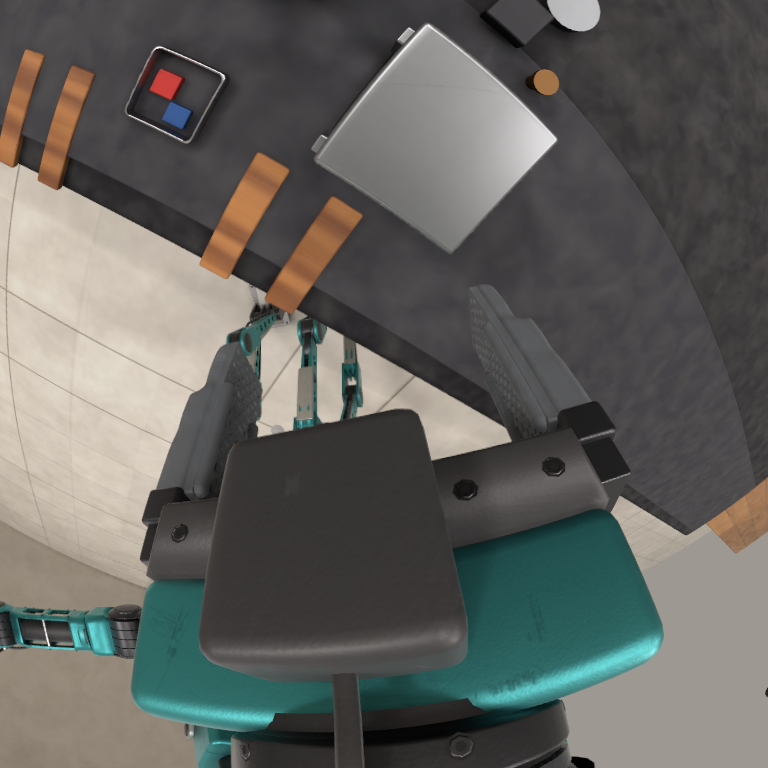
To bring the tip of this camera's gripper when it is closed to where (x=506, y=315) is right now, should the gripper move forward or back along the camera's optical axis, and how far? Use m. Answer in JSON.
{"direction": "back", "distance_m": 0.032}

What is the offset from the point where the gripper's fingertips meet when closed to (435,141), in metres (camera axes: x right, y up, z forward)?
(0.041, 0.123, 0.033)

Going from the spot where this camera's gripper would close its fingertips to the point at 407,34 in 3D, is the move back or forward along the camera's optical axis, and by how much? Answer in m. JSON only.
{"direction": "forward", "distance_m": 0.039}

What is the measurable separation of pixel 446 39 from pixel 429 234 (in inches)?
4.92

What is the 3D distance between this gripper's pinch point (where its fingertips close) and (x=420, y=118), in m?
0.139

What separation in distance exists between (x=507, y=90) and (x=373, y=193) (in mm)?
104

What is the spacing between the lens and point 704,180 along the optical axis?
1.079 feet

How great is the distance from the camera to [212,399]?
0.123 meters

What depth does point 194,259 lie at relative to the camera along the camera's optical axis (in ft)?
4.147

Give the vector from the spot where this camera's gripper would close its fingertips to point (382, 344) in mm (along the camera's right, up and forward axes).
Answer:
(9, 34, 341)

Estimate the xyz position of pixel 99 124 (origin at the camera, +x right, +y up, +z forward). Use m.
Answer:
(-0.306, 0.279, 0.263)

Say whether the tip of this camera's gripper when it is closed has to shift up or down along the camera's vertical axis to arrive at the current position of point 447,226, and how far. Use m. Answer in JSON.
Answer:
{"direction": "up", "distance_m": 0.082}

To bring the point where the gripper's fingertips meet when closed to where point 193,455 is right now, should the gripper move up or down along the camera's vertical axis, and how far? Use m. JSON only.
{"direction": "down", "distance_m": 0.039}

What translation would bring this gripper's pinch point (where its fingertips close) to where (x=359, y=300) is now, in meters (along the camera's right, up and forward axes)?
(-0.018, 0.080, 0.286)

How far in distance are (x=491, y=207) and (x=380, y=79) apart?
0.105m

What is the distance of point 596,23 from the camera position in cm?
21.4

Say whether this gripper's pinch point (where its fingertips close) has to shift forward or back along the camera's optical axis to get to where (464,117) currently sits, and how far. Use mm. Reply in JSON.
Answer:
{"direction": "forward", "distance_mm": 23}

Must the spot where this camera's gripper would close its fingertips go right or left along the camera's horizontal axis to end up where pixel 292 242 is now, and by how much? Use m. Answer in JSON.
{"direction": "left", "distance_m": 0.088}

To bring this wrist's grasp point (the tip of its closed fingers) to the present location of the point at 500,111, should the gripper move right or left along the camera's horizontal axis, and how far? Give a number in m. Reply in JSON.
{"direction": "right", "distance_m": 0.079}

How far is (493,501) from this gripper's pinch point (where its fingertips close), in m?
0.105
